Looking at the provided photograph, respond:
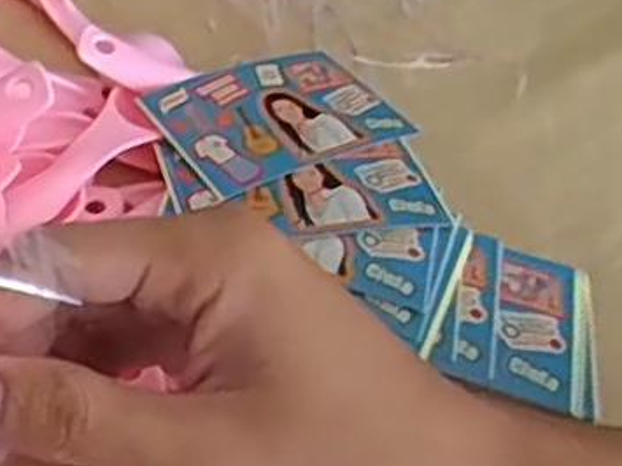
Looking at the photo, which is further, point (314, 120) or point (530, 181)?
point (530, 181)

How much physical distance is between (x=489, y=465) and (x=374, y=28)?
0.272 m

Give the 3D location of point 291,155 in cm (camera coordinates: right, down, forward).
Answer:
(-0.8, -2.8, 36.7)

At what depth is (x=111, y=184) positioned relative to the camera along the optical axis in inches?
14.48

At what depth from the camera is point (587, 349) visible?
35.3 centimetres

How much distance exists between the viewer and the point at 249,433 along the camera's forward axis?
20.9cm

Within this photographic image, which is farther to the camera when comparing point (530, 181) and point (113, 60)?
point (530, 181)

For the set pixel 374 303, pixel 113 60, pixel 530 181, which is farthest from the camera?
pixel 530 181

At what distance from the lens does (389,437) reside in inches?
8.65

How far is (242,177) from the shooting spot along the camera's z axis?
352 millimetres

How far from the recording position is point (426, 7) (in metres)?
0.480

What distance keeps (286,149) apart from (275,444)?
0.174 m

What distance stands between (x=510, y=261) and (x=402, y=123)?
6.5 centimetres

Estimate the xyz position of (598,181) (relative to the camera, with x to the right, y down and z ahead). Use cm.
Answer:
(11.1, -2.0, 44.4)

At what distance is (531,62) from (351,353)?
0.912 feet

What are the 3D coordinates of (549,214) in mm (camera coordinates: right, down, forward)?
(90, -7, 432)

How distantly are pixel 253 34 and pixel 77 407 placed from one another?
273 millimetres

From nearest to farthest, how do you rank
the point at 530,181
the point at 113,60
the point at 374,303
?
the point at 374,303
the point at 113,60
the point at 530,181

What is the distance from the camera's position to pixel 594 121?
1.507ft

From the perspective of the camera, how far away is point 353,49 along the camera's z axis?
0.457 metres

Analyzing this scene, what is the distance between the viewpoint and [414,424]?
224 mm
